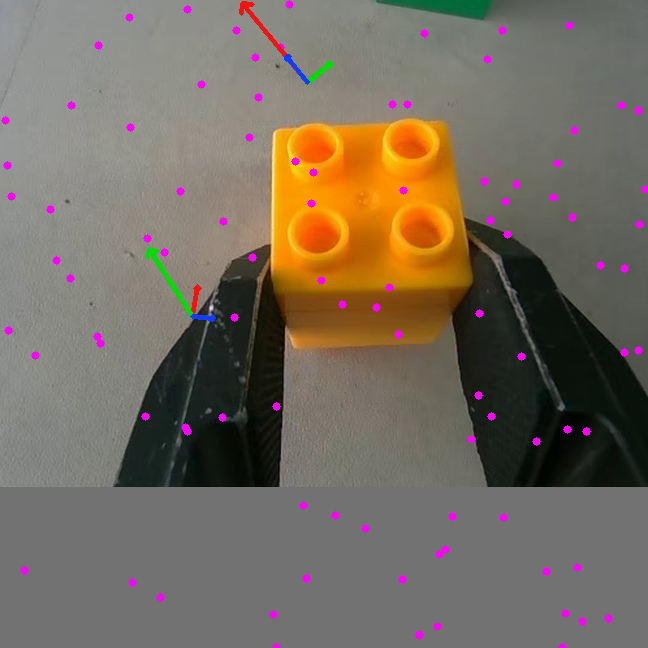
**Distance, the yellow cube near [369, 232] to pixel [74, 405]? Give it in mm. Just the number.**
74

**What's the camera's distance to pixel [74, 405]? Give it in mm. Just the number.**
108

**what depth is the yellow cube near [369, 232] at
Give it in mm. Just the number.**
87

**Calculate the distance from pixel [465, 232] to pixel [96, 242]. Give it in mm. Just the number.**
84

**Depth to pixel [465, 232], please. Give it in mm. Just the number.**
86

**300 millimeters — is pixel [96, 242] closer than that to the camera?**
Yes.

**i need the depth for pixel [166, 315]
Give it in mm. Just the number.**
112

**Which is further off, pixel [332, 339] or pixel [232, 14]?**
pixel [232, 14]

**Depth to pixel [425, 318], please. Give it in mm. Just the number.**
97

